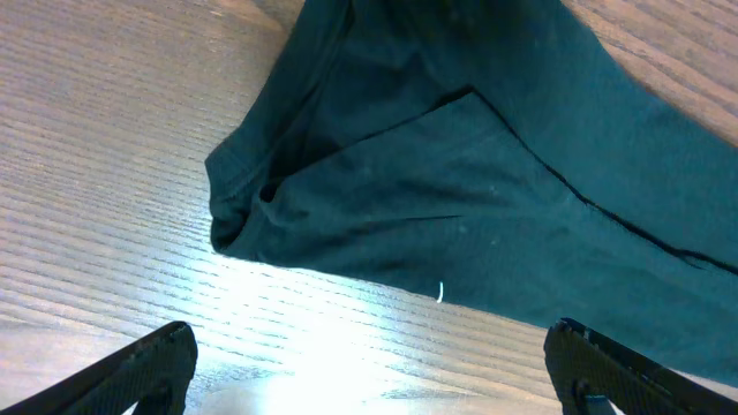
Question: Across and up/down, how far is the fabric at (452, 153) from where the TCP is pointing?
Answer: right by 4.5 cm and up by 0.8 cm

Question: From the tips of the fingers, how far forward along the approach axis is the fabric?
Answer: roughly 12.7 cm

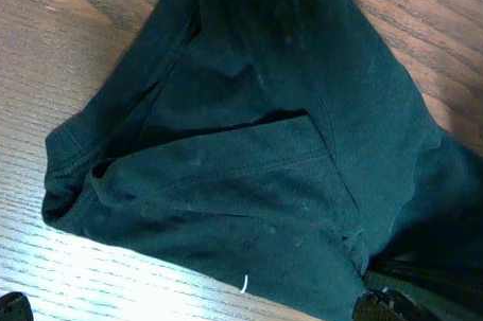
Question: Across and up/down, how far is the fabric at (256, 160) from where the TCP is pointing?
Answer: right by 3.6 cm and up by 0.1 cm

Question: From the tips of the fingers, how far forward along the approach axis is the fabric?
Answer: roughly 11.1 cm

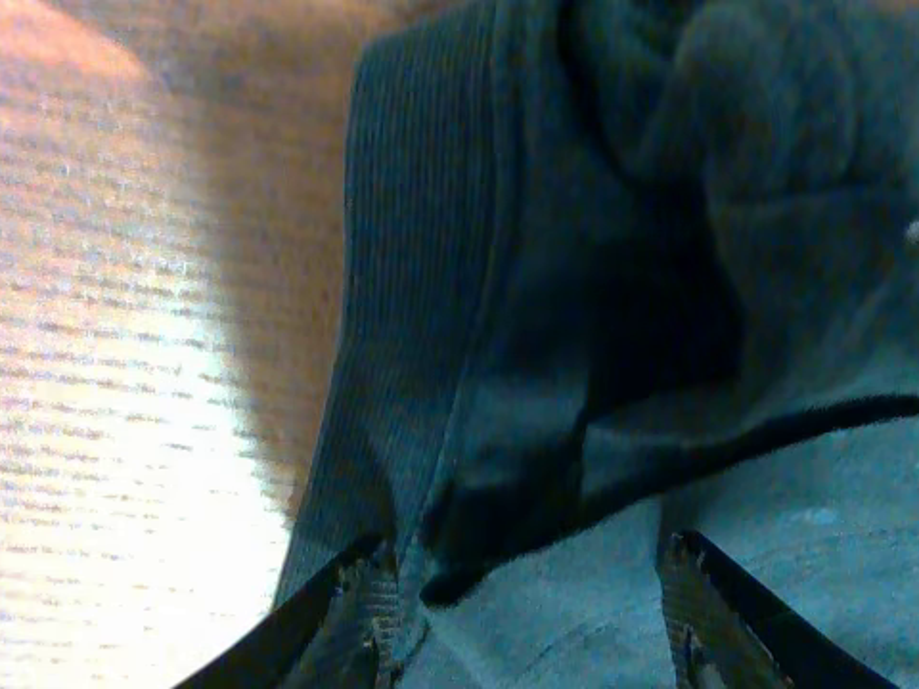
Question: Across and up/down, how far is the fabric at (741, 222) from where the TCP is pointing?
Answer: right by 3.0 cm and up by 5.0 cm

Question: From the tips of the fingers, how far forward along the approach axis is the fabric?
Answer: roughly 1.3 cm

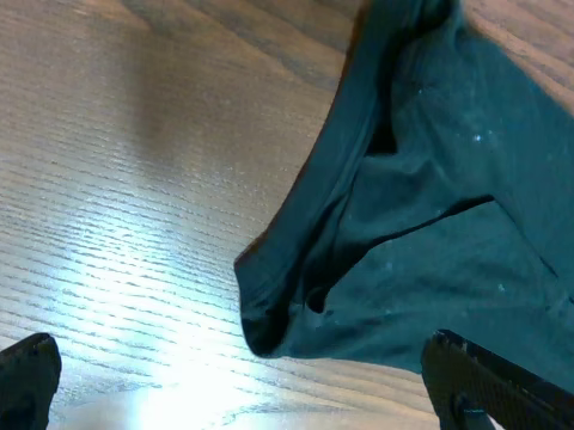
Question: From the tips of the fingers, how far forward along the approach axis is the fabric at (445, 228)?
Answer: roughly 12.8 cm

